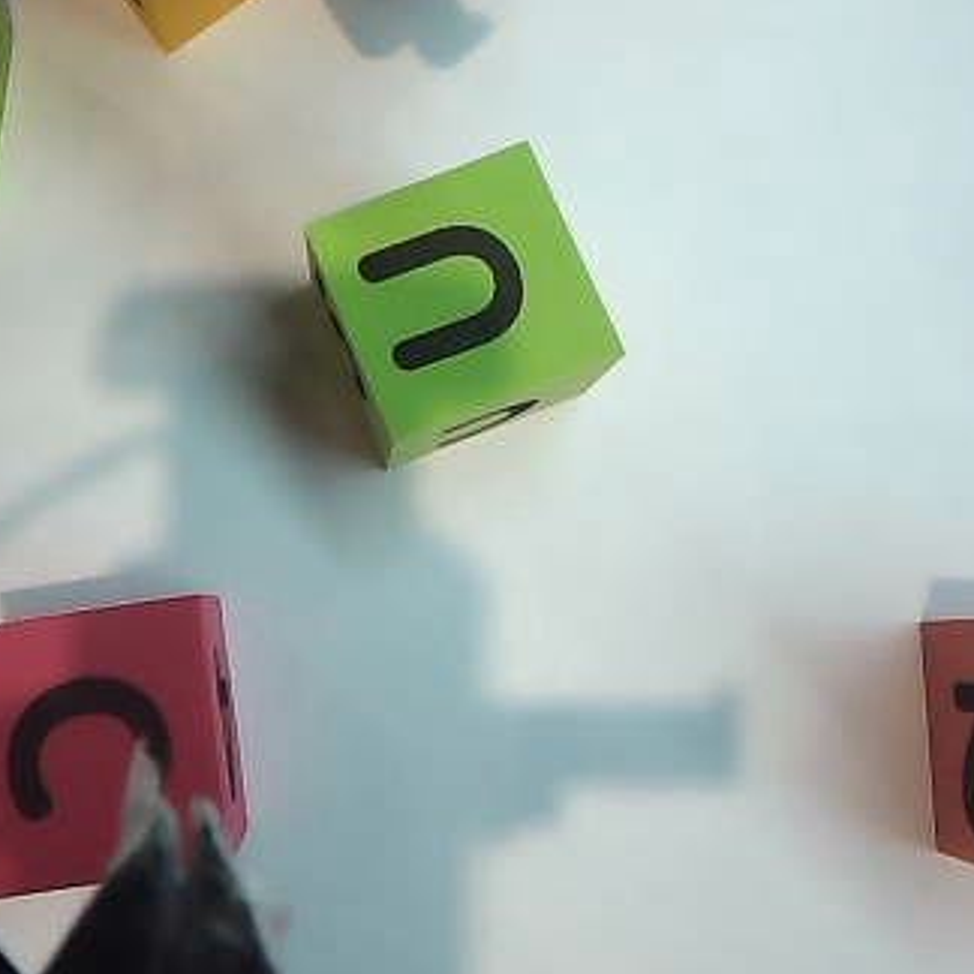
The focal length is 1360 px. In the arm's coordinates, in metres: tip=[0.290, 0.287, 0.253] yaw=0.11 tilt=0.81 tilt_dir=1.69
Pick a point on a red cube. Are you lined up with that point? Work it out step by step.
Red cube: at (58, 689)
Spot straight below the gripper: (288, 740)
Error right in the picture ≈ -0.043 m
Error up in the picture ≈ 0.010 m
Picture right, in the arm's axes = (cos(yaw), sin(yaw)) = (cos(0.11), sin(0.11)) = (0.994, 0.110)
Picture up, in the arm's axes = (-sin(yaw), cos(yaw)) = (-0.110, 0.994)
Move = error right × picture right + error up × picture up = -0.043 × (0.994, 0.110) + 0.010 × (-0.110, 0.994) = (-0.044, 0.005) m
Goal = tip + move = (0.290, 0.287) + (-0.044, 0.005) = (0.246, 0.292) m
Distance to move = √((-0.044)² + 0.005²) = 0.044 m
Lined up (within 0.02 m)? 0.044 ≥ 0.02, so no
